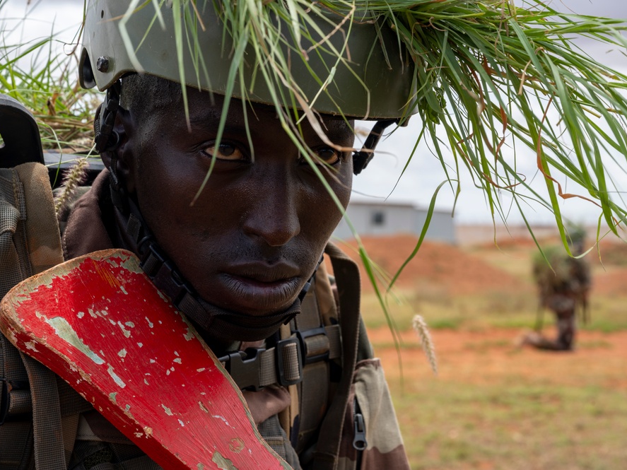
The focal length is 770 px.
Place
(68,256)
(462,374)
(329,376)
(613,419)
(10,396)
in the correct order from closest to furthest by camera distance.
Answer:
(10,396), (68,256), (329,376), (613,419), (462,374)

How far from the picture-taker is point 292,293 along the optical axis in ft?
6.00

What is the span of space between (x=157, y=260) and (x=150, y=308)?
12 cm

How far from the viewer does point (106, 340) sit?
175 centimetres

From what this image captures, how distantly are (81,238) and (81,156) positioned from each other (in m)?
0.38

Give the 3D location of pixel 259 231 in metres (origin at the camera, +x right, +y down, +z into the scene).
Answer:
(-0.12, -0.01, 1.71)

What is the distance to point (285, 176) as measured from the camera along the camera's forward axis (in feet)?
5.68

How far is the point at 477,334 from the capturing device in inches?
740

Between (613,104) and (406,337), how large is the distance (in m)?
17.7

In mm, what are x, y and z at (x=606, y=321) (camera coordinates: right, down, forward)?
(7864, 2317, 20653)

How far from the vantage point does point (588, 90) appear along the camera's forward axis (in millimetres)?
1627

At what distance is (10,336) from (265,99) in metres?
0.74

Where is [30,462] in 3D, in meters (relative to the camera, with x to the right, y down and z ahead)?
(-0.62, 0.50, 1.70)

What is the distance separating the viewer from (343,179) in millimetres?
1969

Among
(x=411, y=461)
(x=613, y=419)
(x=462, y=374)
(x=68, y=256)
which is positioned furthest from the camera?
(x=462, y=374)

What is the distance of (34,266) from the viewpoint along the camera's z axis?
1.85 metres

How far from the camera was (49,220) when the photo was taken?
1888mm

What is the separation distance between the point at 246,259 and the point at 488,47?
0.72m

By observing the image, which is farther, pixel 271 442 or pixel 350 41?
pixel 271 442

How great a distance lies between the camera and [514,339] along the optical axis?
17918mm

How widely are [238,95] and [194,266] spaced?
0.43m

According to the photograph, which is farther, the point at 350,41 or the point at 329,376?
the point at 329,376

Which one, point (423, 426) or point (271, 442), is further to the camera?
point (423, 426)
